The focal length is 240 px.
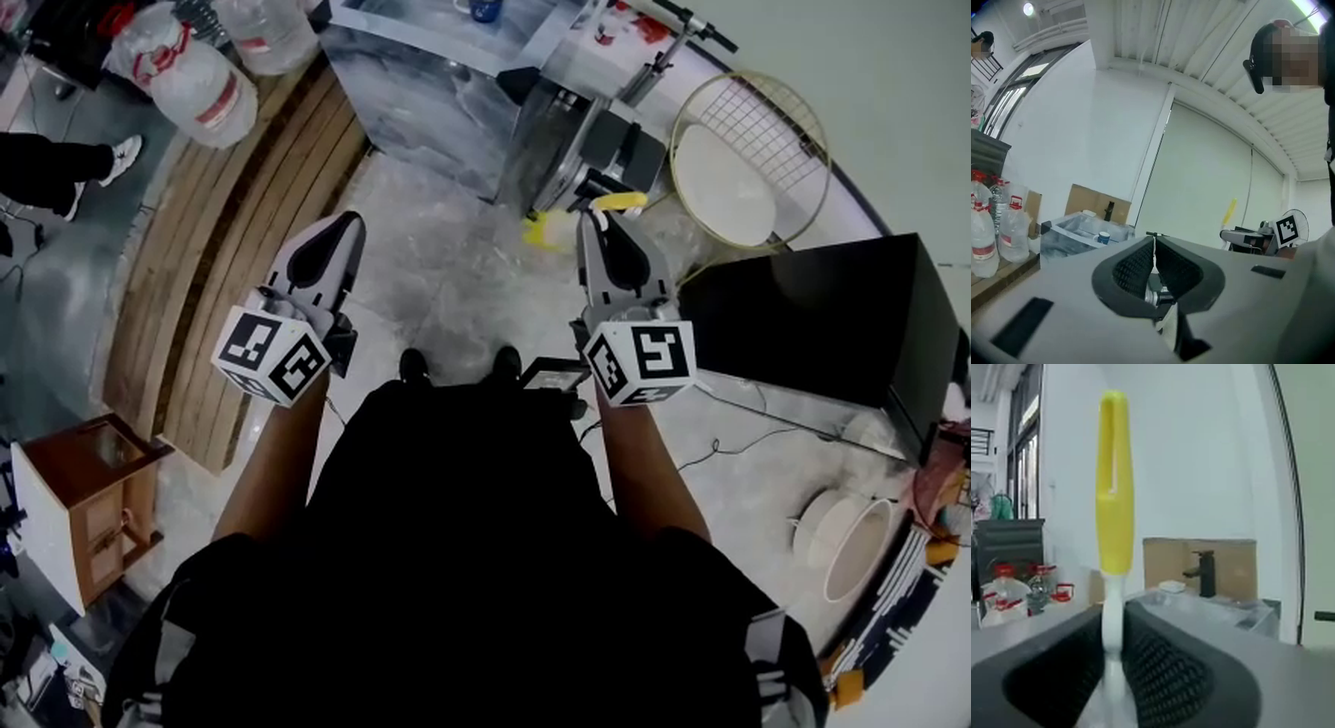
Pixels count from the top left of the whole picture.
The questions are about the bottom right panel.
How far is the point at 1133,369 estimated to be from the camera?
1195mm

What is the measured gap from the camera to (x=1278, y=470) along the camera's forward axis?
796 mm

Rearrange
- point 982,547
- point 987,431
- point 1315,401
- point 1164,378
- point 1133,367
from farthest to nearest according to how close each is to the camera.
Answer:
1. point 987,431
2. point 982,547
3. point 1133,367
4. point 1164,378
5. point 1315,401

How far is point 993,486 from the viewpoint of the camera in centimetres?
530.7

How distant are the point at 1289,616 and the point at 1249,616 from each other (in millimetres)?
282

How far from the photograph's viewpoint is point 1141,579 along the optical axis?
134.1 cm

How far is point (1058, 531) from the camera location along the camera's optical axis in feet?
7.05

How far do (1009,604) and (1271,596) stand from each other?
1176mm

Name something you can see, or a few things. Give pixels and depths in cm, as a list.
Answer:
- brush [1112,484]: 10.5 cm

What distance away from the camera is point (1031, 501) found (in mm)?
3670

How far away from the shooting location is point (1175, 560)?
113.2 cm

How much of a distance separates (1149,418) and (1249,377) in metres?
0.59

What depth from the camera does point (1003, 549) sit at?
1483 mm

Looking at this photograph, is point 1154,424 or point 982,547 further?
point 982,547

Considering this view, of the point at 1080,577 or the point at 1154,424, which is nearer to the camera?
the point at 1154,424

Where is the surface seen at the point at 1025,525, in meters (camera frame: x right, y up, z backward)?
(-0.926, 0.121, -1.590)

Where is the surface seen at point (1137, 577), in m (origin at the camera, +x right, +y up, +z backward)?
(-0.087, -0.179, -1.372)

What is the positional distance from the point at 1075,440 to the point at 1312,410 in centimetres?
167.8
